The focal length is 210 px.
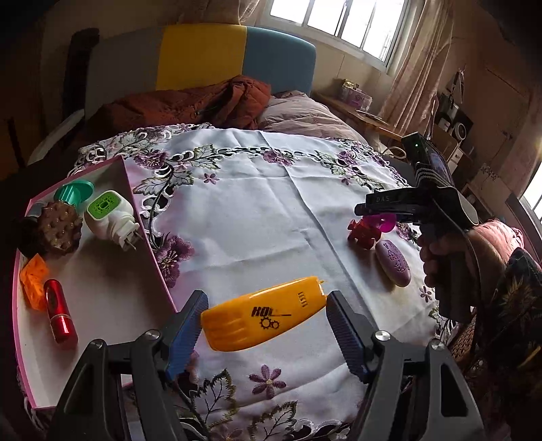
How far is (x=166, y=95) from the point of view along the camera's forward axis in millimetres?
585

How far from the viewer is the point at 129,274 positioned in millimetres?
168

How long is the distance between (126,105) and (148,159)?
0.488 meters

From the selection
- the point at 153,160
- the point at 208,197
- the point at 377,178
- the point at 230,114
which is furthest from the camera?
the point at 230,114

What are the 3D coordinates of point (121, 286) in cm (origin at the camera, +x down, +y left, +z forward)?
(4.6, 13.7, 15.8)

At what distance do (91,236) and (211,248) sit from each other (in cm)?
15.1

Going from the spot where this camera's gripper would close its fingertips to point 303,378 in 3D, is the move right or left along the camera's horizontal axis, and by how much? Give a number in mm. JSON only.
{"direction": "right", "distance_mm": 31}

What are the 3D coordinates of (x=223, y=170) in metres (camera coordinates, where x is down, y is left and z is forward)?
(-0.104, 0.067, 0.308)

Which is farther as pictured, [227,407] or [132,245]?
[132,245]

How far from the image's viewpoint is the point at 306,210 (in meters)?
0.292

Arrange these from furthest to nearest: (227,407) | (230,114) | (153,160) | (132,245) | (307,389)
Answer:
(230,114) → (153,160) → (132,245) → (307,389) → (227,407)

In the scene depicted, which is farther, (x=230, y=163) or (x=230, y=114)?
(x=230, y=114)

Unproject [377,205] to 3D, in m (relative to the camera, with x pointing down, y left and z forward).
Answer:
(-0.036, -0.129, 0.216)

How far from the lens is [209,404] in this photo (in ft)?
0.382

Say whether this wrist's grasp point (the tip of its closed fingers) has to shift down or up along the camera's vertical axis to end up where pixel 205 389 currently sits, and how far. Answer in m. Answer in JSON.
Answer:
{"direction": "down", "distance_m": 0.082}

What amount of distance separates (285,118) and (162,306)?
655 millimetres

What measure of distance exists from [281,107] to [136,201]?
0.629m

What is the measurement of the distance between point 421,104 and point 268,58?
4.247 feet

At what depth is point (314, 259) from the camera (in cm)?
23.5

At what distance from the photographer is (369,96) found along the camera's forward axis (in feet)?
3.696

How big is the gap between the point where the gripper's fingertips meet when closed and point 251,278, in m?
0.070

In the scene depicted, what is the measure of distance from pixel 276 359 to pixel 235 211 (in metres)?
0.174

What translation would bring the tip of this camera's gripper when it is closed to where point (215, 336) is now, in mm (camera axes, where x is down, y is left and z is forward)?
(11, 23, -44)

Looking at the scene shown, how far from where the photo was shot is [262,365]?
0.146 meters

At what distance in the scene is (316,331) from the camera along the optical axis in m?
0.176

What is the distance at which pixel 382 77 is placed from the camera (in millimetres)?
1069

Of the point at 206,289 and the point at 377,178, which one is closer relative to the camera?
the point at 206,289
